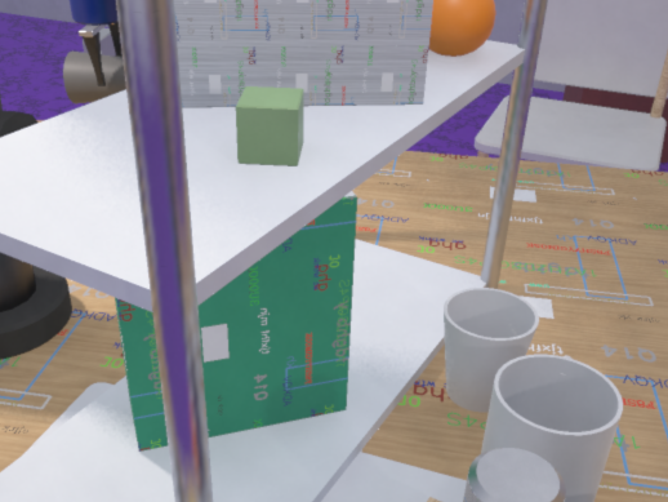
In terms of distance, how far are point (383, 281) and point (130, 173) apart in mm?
419

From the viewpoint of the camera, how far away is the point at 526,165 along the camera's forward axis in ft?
3.750

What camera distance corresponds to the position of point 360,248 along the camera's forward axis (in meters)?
0.888

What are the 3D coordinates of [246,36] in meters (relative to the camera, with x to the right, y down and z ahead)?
(-0.059, -0.145, 0.533)

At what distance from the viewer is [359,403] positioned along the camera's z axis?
65.3 cm

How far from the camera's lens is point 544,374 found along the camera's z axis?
1.953ft

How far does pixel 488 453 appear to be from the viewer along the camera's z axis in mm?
436

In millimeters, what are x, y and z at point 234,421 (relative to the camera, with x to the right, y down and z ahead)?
(-80, 137, 609)

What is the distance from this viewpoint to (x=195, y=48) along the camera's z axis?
53.3 centimetres

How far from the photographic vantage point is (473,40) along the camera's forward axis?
654 millimetres

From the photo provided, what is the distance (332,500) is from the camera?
0.573 metres

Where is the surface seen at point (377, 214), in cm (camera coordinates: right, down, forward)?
(5.5, -4.6, 99.2)

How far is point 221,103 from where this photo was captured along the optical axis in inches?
21.79
